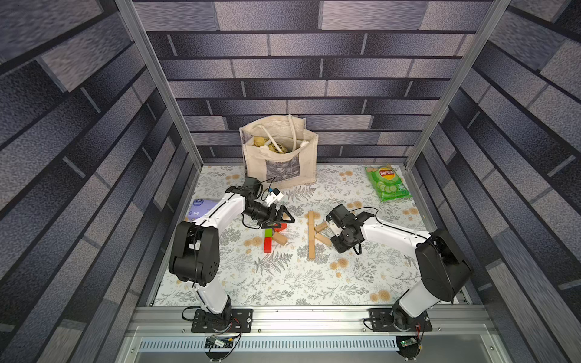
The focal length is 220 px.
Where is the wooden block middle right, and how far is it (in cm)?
(312, 244), 93.0 cm
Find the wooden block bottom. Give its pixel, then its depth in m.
(311, 232), 0.966 m
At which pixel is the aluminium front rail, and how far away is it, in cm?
(327, 321), 77.0 cm
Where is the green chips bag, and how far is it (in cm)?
(385, 180), 107.9 cm
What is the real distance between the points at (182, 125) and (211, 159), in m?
0.264
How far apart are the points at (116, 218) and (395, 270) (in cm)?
100.1
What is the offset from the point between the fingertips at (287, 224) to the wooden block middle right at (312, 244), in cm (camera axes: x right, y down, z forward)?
10.3, 10.1, 8.4
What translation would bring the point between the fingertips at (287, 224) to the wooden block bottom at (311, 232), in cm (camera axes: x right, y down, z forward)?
10.2, 6.0, 12.0
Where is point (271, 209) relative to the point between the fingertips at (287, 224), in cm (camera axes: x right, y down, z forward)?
-5.3, -6.5, -6.9
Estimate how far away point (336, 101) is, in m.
0.999
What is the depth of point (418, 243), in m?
0.493
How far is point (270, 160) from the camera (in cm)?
90.9
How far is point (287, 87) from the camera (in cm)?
94.4
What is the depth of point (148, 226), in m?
0.838
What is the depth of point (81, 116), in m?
0.564
